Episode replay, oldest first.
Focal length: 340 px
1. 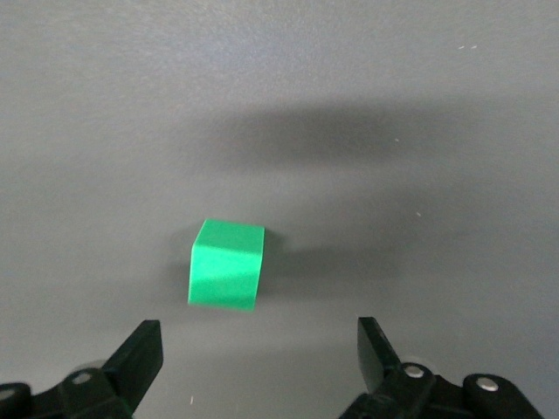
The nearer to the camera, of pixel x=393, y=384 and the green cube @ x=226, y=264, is pixel x=393, y=384.
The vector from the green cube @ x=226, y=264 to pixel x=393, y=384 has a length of 9.5 centimeters.
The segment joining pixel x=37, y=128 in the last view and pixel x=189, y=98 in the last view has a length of 8.2 centimeters.
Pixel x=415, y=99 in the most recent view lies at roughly 17.3 centimeters from the camera.
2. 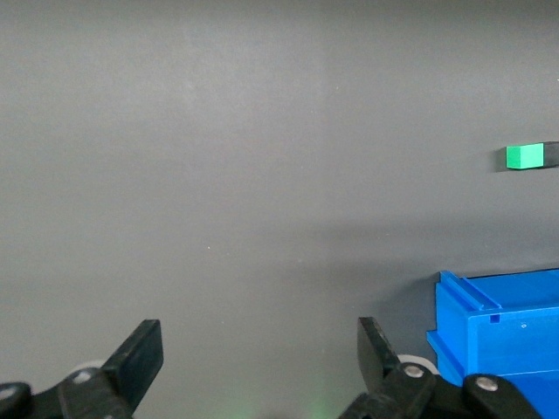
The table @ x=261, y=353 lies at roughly 63.2 centimeters from the camera.
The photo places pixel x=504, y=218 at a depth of 57.0 centimeters.
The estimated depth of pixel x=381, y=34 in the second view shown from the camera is 51.2 centimeters.
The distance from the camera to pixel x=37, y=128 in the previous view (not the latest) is 17.5 centimeters.
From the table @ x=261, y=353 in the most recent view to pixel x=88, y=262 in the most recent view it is 35.4 centimeters.
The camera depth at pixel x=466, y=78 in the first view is 16.9 centimeters.
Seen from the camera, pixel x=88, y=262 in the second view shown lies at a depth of 59.8 centimeters.
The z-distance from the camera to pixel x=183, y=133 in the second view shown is 54.8 centimeters.
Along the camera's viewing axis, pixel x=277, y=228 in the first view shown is 19.9 centimeters out.
